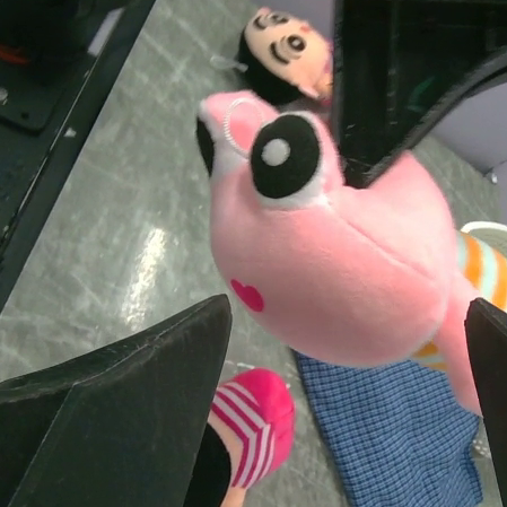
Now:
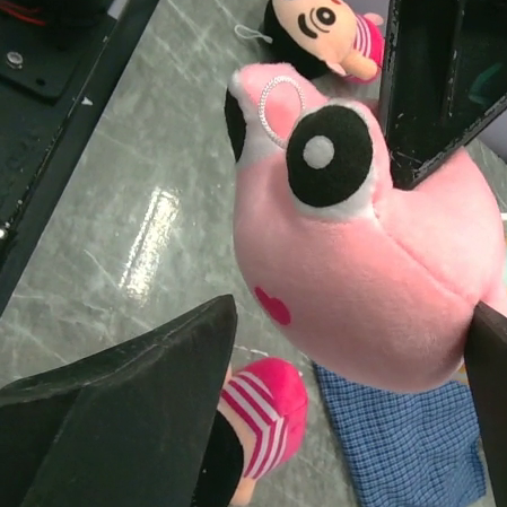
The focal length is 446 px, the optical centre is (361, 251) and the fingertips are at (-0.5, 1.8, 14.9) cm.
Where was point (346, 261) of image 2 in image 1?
[305, 241]
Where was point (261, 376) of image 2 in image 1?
[247, 386]
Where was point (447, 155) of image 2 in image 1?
[393, 158]
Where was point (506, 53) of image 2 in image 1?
[437, 68]
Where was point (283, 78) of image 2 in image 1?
[243, 100]
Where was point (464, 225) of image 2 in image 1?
[409, 211]
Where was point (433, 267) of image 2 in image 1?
[380, 240]
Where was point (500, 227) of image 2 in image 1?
[448, 215]
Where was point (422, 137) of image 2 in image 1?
[371, 144]
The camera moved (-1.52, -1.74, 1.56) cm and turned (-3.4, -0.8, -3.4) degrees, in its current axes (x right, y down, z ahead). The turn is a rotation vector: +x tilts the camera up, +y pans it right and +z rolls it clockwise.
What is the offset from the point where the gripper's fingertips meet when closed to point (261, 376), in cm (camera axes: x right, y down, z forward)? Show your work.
Match in image 1: (247, 386)
Lens distortion: small
Without the rotation = (247, 386) rotated by (3.4, 0.8, 3.4) degrees = (248, 351)
Shift in y = 351 - 376 = -25 px
Pixels from centre = 351 - 251 = 100 px
Depth = (focal length * move down - pixels from centre * move ahead) / shift = (446 * (-1.74) - 100 * 1.56) / (-25) = (-776.04 - 156) / (-25) = -932.04 / (-25) = 37.3 cm
Right of the camera = (x - centre x) * depth / focal length = (261 - 361) * 37.3 / 446 = -8.4 cm
Down from the camera = (y - centre y) * depth / focal length = (376 - 251) * 37.3 / 446 = 10.5 cm
Offset = (right, down, depth) - fingertips = (-8.4, 10.5, 37.3) - (-0.5, 1.8, 14.9) = (-7.9, 8.7, 22.4) cm
Is that point where the fingertips would close? no
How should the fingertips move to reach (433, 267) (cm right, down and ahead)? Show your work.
Match in image 1: (380, 240)
Lens distortion: small
Without the rotation = (380, 240) rotated by (3.4, 0.8, 3.4) degrees = (388, 215)
Shift in y = 215 - 267 = -52 px
Pixels from centre = 215 - 251 = -36 px
Depth = (focal length * move down - pixels from centre * move ahead) / shift = (446 * (-1.74) - (-36) * 1.56) / (-52) = (-776.04 - (-56.16)) / (-52) = -719.88 / (-52) = 13.8 cm
Right of the camera = (x - centre x) * depth / focal length = (433 - 361) * 13.8 / 446 = 2.2 cm
Down from the camera = (y - centre y) * depth / focal length = (267 - 251) * 13.8 / 446 = 0.5 cm
Offset = (right, down, depth) - fingertips = (2.2, 0.5, 13.8) - (-0.5, 1.8, 14.9) = (2.7, -1.3, -1.1) cm
Is that point where the fingertips would close? maybe
